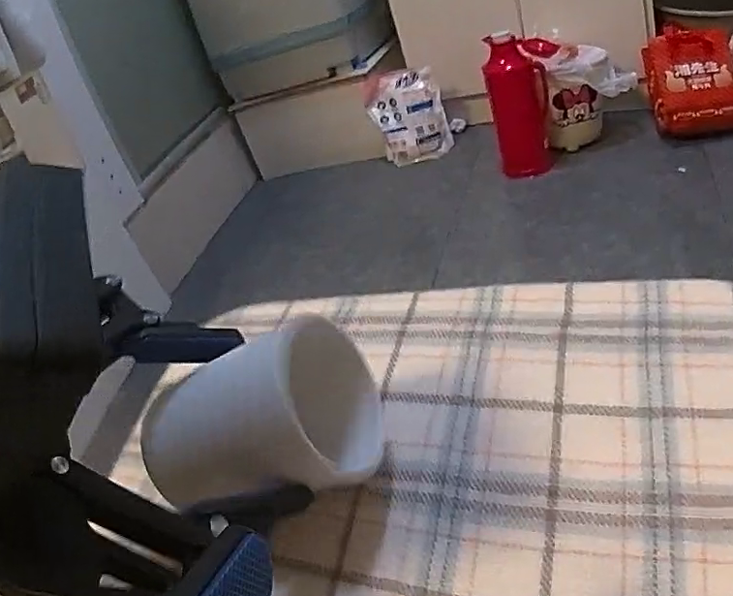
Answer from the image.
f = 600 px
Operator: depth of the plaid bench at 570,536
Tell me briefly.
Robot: The depth of the plaid bench at 570,536 is 8.5 in.
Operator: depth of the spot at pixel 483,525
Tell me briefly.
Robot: The depth of the spot at pixel 483,525 is 9.2 in.
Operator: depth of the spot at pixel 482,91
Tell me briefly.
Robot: The depth of the spot at pixel 482,91 is 64.6 in.
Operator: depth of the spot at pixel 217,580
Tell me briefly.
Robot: The depth of the spot at pixel 217,580 is 3.6 in.
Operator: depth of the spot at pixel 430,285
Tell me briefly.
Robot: The depth of the spot at pixel 430,285 is 48.3 in.
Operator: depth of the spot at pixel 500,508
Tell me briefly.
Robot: The depth of the spot at pixel 500,508 is 9.4 in.
